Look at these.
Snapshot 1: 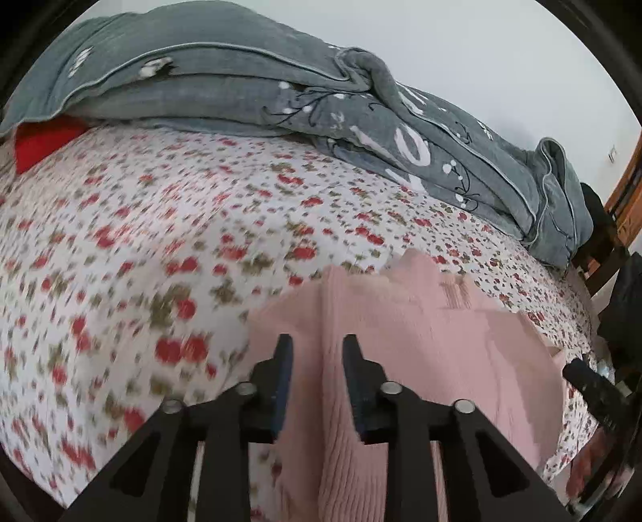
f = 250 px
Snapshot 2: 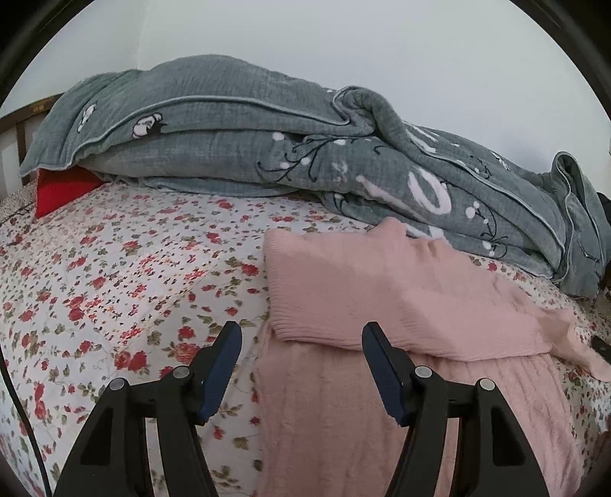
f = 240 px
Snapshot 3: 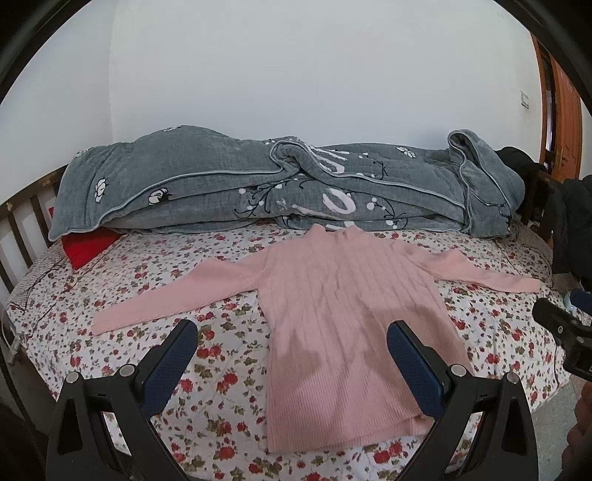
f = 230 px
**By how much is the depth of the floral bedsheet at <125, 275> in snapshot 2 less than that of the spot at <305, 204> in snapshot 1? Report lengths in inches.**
4.2 inches

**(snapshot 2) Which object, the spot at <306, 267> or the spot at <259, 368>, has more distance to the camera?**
the spot at <306, 267>

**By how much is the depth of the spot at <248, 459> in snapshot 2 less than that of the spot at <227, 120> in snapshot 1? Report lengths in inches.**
10.9 inches

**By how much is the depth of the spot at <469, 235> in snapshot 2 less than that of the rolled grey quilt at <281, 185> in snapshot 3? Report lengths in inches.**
9.8 inches

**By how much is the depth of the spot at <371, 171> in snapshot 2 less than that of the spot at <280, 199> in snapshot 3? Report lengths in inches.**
10.4 inches

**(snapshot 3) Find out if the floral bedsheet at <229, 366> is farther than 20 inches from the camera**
no

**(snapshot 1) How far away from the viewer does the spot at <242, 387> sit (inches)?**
3.0 inches

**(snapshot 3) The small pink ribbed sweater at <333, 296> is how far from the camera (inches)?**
15.9 inches

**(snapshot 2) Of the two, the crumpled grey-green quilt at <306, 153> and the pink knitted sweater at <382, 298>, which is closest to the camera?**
the pink knitted sweater

